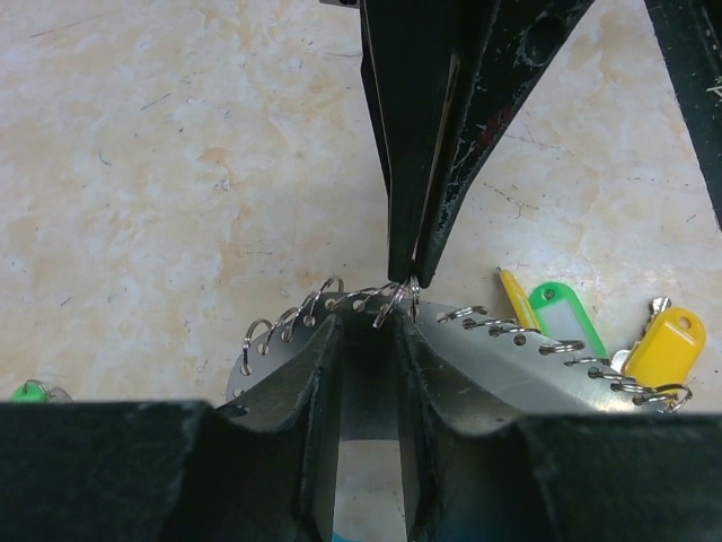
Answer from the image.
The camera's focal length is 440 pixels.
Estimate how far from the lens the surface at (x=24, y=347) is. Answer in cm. It's about 25.8 cm away.
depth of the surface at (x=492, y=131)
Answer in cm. Its depth is about 10.3 cm.
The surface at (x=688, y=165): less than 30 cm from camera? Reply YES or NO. YES
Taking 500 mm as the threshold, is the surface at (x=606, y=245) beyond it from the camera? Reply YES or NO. NO
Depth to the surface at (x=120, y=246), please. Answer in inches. 10.8 in, roughly.
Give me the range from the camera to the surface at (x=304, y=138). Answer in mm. Roughly 279 mm.
